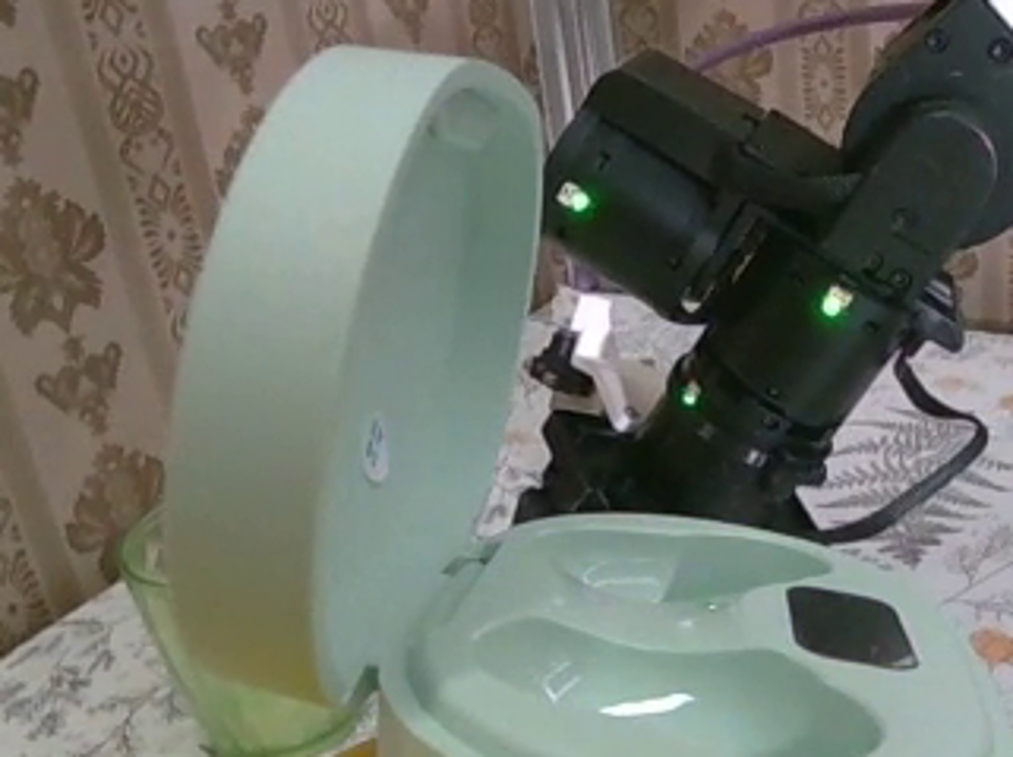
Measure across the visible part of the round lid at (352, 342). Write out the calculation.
Physical size ≈ 3.9 cm
Endpoints: (282, 693), (410, 55)
Size in the image = √((410 − 282)² + (693 − 55)²) = 651 px
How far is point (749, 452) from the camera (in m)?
0.399
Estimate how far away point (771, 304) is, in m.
0.384
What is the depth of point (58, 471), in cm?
58.7
